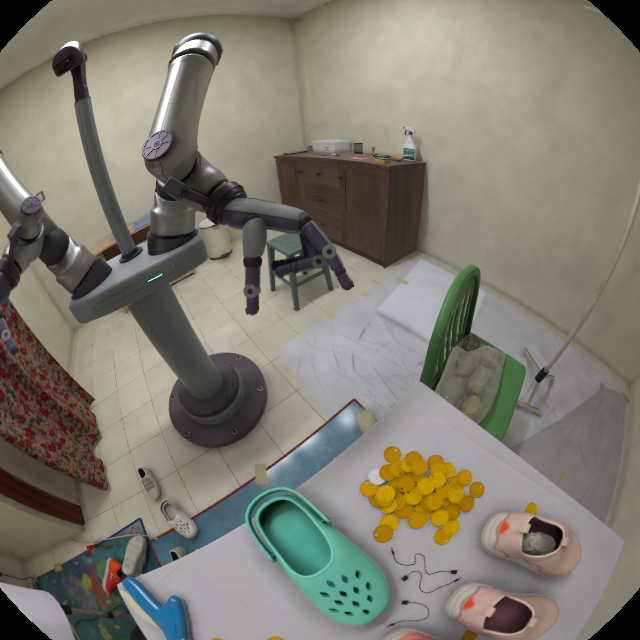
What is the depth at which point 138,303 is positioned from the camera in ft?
2.041

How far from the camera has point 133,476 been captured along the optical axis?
2.698 feet

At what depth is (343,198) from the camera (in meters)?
1.797

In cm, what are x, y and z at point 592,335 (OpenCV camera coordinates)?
(192.7, 11.0, 102.1)

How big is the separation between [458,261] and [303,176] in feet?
4.995

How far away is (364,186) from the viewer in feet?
5.200

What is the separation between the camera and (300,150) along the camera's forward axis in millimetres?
2189

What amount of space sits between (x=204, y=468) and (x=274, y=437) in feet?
1.178

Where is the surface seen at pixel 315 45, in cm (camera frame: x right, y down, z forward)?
(-4.4, -266.8, 138.9)

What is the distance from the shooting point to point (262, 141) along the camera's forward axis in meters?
2.053

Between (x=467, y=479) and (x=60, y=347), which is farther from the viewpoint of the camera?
(x=60, y=347)

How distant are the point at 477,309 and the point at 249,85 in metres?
2.778

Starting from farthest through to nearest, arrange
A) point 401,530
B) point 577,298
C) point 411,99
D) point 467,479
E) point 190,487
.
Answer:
1. point 411,99
2. point 577,298
3. point 190,487
4. point 467,479
5. point 401,530

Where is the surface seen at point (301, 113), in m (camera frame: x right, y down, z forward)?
(-0.201, -2.249, 2.091)

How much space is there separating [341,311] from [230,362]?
734 millimetres

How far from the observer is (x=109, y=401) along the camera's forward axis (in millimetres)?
1131

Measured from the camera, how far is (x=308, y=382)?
1.208 metres

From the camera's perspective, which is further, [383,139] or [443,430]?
[383,139]

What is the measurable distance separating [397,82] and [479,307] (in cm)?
181.0

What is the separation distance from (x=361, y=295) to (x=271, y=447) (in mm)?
1106

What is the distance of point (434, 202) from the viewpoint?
168.8 cm

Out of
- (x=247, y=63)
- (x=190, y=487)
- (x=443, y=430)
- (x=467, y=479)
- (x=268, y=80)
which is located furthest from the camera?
(x=268, y=80)
